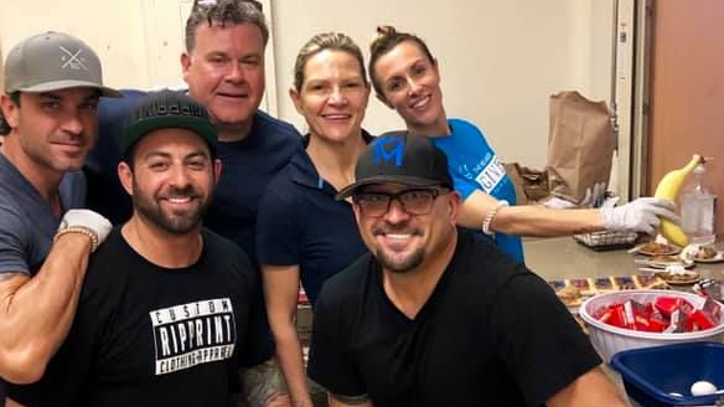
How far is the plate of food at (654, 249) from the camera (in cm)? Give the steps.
Endpoints: (628, 253), (675, 246)
Real size ~ 16.0 cm
Size in pixels = sqrt((675 - 628)**2 + (253 - 246)**2) = 48 px
Focal length ~ 840 px
Distance = focal length * real size / size in pixels = 840 * 16.0 / 48 = 280.0 cm
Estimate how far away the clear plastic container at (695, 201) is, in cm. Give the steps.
Endpoints: (701, 166), (701, 245)
Real size ~ 27.8 cm
Size in pixels = 245 - 166 = 79 px
Distance = focal length * real size / size in pixels = 840 * 27.8 / 79 = 295.6 cm
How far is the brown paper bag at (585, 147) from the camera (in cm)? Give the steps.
Endpoints: (583, 95), (580, 206)
Real size ~ 38.9 cm
Size in pixels = sqrt((583 - 580)**2 + (206 - 95)**2) = 111 px
Distance = focal length * real size / size in pixels = 840 * 38.9 / 111 = 294.4 cm
